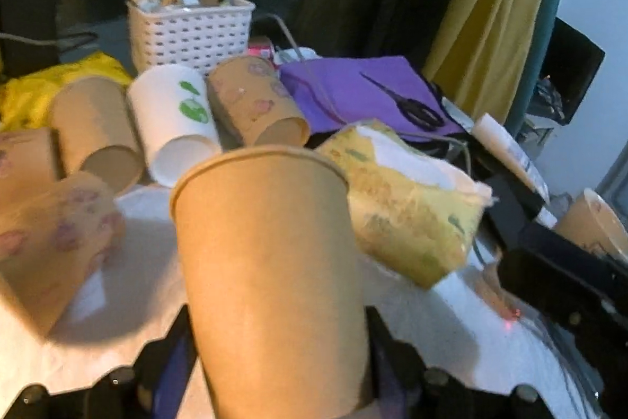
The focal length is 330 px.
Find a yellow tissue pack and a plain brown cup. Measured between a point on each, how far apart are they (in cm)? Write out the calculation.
Yellow tissue pack: pixel (412, 208), depth ≈ 18.9 cm
Plain brown cup: pixel (274, 282), depth ≈ 8.9 cm
Difference across the image ≈ 8.9 cm
Depth difference = 18.9 − 8.9 = 10.0 cm
Straight-line distance = √(difference across the image² + depth difference²) = √(8.9² + 10.0²) = 13.4 cm
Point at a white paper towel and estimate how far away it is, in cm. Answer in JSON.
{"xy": [420, 162], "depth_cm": 18.8}
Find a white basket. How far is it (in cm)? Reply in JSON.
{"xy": [194, 33], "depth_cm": 22.8}
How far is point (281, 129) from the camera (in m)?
0.24
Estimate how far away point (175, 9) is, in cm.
21.7
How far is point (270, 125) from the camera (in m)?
0.23
